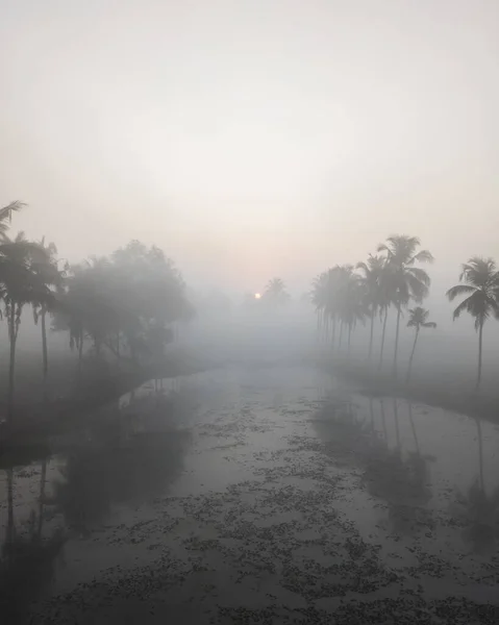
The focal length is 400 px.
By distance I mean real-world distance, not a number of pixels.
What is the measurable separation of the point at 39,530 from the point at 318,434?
57.1 ft

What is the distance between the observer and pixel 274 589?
1161cm

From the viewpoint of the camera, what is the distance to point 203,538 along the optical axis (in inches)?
567

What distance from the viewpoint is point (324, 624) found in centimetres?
1027

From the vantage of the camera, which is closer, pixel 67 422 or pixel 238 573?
pixel 238 573

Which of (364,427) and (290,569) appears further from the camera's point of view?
(364,427)

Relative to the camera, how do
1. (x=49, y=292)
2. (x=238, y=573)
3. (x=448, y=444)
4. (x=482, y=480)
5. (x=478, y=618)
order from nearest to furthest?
(x=478, y=618), (x=238, y=573), (x=482, y=480), (x=448, y=444), (x=49, y=292)

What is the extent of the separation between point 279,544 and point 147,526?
5.09m

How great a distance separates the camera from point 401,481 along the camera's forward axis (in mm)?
19375

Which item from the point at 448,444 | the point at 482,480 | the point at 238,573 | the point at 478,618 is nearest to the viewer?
the point at 478,618

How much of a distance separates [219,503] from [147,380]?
3069cm

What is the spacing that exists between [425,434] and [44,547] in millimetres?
22792

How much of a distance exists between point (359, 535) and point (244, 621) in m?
5.86

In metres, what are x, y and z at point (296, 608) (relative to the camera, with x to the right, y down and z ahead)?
(1.27, 8.04, 10.84)

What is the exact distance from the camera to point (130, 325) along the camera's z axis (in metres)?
48.4

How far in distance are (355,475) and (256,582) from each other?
31.8 ft

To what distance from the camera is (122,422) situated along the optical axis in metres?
29.6

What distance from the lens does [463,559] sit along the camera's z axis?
42.8 ft

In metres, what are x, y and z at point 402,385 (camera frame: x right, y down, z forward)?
(15.98, 7.66, 41.69)

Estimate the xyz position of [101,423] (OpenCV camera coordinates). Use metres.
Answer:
(-10.73, 8.05, 28.98)

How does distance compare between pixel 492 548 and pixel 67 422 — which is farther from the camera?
pixel 67 422

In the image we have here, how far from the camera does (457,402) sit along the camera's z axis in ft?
110

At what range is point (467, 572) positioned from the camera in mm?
12398
